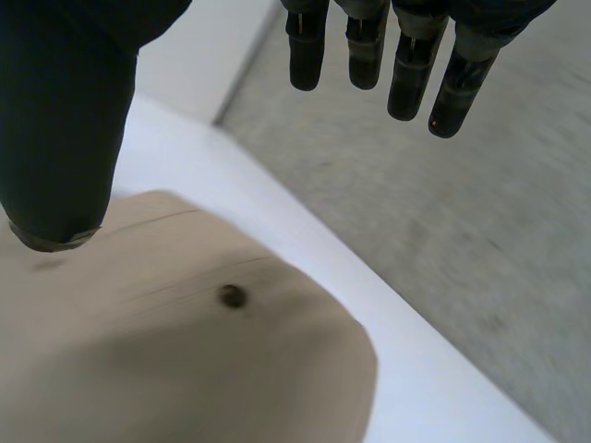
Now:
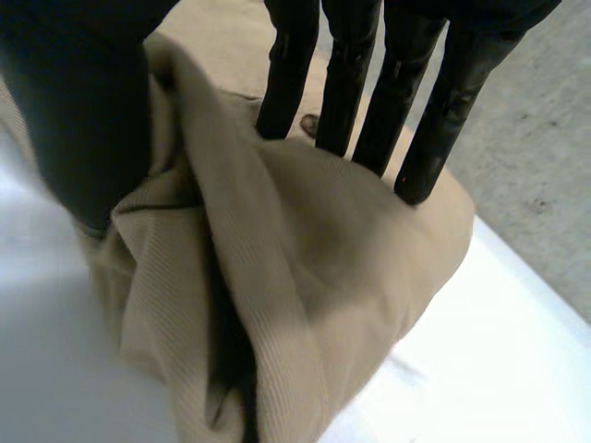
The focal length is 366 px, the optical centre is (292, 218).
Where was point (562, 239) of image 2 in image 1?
[520, 358]
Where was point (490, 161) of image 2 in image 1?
[445, 278]
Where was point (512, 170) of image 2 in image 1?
[466, 287]
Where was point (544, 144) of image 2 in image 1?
[491, 264]
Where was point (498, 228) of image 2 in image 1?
[459, 344]
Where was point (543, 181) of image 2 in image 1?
[495, 299]
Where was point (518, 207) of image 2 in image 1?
[475, 324]
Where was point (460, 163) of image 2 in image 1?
[418, 279]
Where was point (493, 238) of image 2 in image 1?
[454, 357]
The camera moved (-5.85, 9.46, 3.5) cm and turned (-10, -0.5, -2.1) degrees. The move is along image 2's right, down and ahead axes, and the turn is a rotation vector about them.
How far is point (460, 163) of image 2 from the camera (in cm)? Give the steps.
In image 1: (418, 279)
Lens distortion: small
Without the rotation = (418, 279) rotated by (10, 0.5, 2.1) degrees = (419, 219)
Parallax in y = 219 - 163 = 56 px
Pixels from centre = 219 - 218 = 1 px
Depth = (focal length * move down - pixels from centre * move ahead) / parallax = (366 * 9.46 - 1 * 3.5) / 56 = (3462.36 - 3.5) / 56 = 3458.86 / 56 = 61.8 cm
